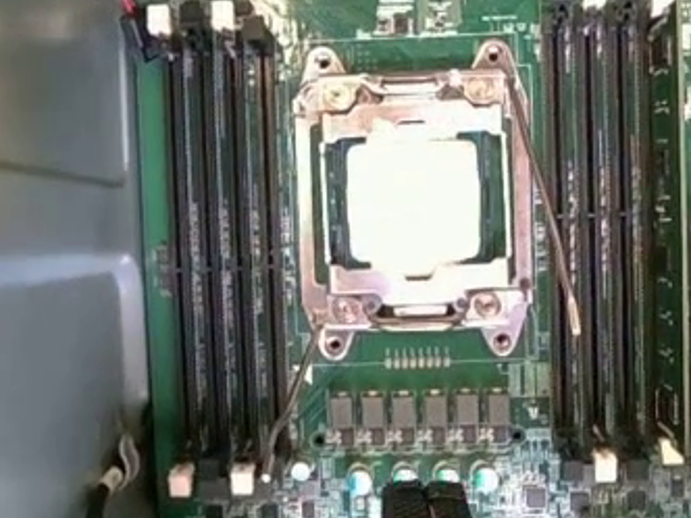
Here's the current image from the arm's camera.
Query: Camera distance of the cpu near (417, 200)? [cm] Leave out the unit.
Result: 26.5
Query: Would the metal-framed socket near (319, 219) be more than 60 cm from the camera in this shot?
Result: no
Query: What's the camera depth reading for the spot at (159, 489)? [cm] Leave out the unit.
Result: 28.1
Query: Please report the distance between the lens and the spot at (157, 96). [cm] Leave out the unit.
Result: 27.7
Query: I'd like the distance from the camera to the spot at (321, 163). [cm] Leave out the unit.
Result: 26.9
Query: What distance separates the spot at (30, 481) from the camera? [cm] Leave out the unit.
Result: 19.9
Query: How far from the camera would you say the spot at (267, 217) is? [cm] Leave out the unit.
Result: 27.4
